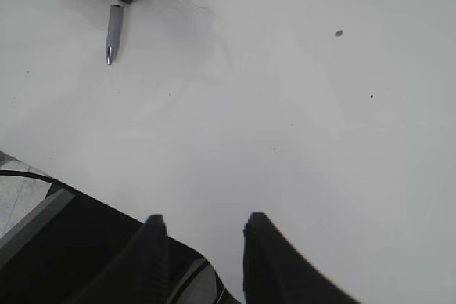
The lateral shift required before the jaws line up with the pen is 7.6 centimeters left.
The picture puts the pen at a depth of 36.7 centimeters.
